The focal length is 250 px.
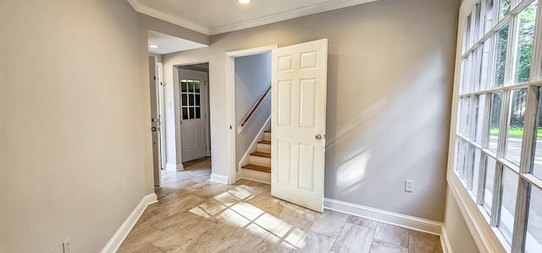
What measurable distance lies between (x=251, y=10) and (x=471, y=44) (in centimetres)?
214

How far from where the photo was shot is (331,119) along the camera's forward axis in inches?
110

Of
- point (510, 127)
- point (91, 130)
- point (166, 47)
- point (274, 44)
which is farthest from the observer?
point (166, 47)

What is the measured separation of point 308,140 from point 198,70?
3.32 m

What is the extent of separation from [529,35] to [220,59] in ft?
10.6

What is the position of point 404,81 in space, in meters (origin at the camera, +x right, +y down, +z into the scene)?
(1.29, -0.43, 2.37)

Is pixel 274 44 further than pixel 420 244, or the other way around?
pixel 274 44

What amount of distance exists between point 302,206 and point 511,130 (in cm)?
218

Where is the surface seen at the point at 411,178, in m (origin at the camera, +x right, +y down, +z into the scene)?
(1.38, 0.52, 2.42)

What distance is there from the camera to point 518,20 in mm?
1079

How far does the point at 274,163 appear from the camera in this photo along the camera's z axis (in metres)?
3.18

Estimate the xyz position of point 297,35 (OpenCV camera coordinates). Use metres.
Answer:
(0.32, -1.09, 2.95)

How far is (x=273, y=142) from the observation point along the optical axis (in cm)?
316

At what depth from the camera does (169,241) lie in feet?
7.23

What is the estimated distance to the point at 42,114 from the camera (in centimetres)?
131

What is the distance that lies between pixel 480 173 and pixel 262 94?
3.39 m

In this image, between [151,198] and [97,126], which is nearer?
[97,126]

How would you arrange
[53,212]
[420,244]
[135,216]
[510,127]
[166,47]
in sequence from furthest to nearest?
[166,47], [135,216], [420,244], [53,212], [510,127]

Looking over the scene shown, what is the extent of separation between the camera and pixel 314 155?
2785 mm

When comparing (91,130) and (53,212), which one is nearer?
(53,212)

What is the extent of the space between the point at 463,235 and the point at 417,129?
104cm

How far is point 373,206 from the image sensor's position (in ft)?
8.62

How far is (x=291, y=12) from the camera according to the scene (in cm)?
290
